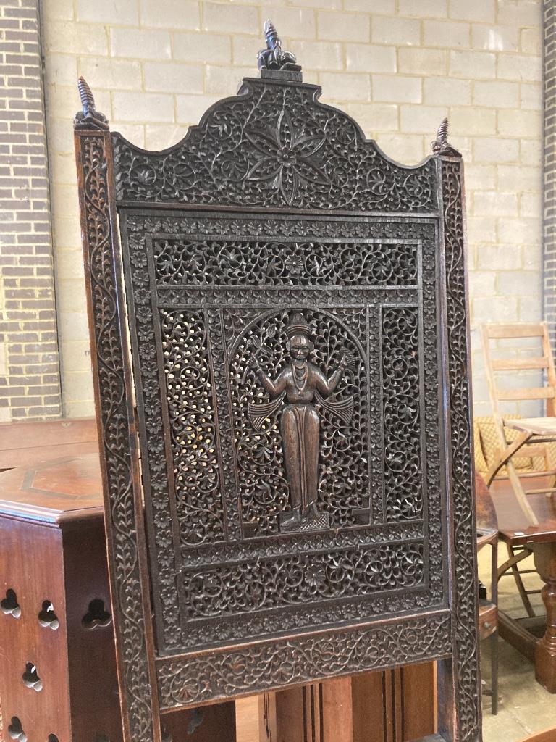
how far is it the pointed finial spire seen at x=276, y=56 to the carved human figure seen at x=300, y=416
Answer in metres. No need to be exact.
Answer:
0.6
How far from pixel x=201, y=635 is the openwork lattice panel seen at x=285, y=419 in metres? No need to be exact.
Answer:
0.4
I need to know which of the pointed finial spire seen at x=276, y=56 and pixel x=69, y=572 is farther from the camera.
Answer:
pixel x=69, y=572
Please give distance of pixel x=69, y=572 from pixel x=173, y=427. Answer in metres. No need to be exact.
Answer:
0.5
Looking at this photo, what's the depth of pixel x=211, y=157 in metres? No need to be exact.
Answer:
1.5
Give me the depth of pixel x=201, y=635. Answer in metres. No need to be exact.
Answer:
1.5
